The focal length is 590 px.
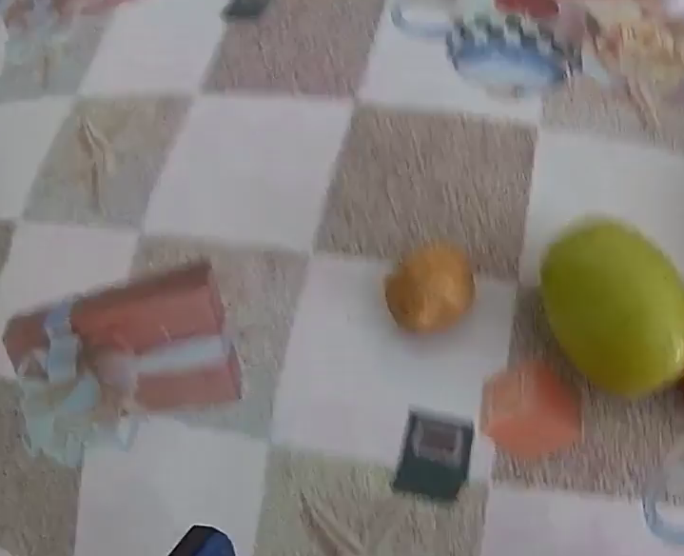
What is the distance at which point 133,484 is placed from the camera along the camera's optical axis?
0.173m

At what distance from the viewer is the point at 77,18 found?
0.258 m

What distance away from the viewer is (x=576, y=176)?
184 millimetres

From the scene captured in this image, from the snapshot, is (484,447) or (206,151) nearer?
(484,447)

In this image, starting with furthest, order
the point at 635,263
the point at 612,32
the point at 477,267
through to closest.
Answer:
the point at 612,32 → the point at 477,267 → the point at 635,263

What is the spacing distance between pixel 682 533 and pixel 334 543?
10.4cm

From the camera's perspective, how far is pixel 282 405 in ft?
0.568

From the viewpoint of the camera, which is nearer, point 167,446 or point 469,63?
point 167,446

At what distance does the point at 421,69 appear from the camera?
209mm

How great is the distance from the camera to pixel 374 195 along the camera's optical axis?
0.193 meters

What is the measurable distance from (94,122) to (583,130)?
0.639ft

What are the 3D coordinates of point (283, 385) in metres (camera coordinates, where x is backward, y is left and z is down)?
(-0.175, 0.018, 0.032)

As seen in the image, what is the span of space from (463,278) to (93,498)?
139mm

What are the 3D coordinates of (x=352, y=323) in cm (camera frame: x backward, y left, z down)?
(-17.9, -0.3, 1.4)

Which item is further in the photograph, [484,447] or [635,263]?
[484,447]

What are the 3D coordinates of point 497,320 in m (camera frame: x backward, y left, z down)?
(-0.171, -0.047, 0.013)

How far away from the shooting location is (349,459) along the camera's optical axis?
164mm

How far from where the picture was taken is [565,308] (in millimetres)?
145

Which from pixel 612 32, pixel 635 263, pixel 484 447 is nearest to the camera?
pixel 635 263

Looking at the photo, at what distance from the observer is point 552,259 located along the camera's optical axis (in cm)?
15.1

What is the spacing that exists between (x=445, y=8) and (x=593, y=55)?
0.062 m

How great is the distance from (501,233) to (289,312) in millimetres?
71

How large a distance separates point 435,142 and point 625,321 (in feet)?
0.308
